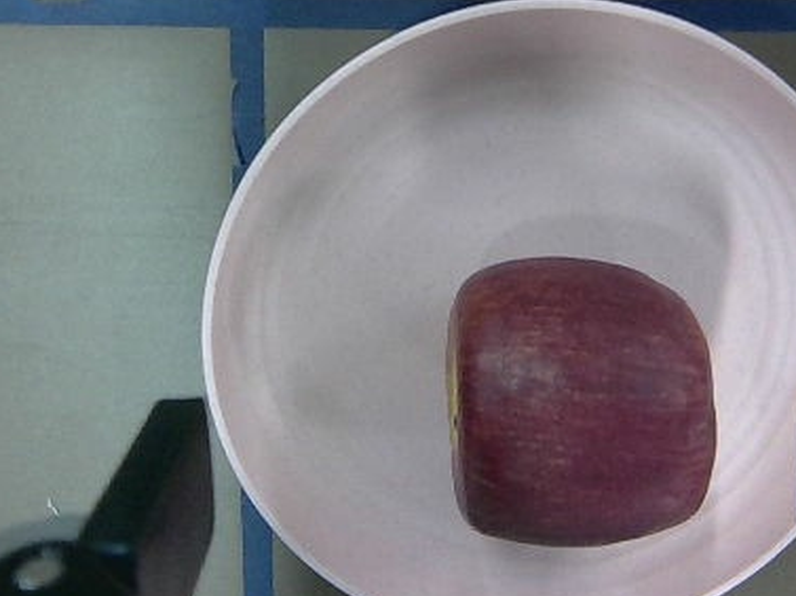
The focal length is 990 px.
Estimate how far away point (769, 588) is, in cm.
33.5
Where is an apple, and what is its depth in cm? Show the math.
Pixel: (581, 413)
Edge pixels: (581, 258), (581, 544)
Size in the image = 544 - 258 = 286 px
Actual size: about 7.0 cm
Depth = focal length * actual size / size in the image = 990 * 7.0 / 286 = 24.2 cm
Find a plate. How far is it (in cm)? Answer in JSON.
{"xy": [522, 127], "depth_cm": 29.3}
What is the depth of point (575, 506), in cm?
23.2
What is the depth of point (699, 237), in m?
0.301
